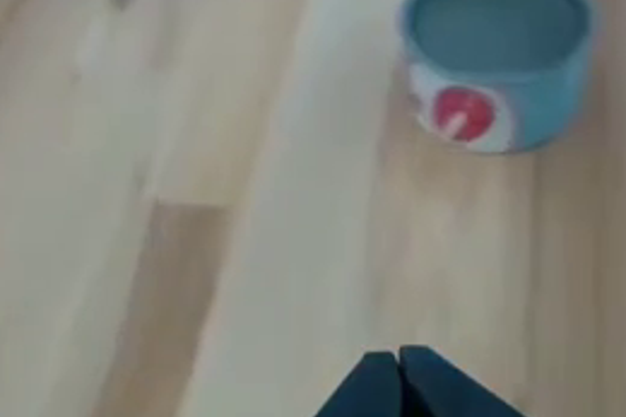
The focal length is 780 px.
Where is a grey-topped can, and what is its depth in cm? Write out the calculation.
Position in the image: (497, 18)
Edges: (407, 69), (594, 38)
Size in pixels = sqrt((594 - 407)**2 + (69 - 38)**2) = 190 px
Real size ~ 6.1 cm
Depth = focal length * real size / size in pixels = 780 * 6.1 / 190 = 25.0 cm
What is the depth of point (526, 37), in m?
0.26
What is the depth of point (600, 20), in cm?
30.1
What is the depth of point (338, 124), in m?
0.29
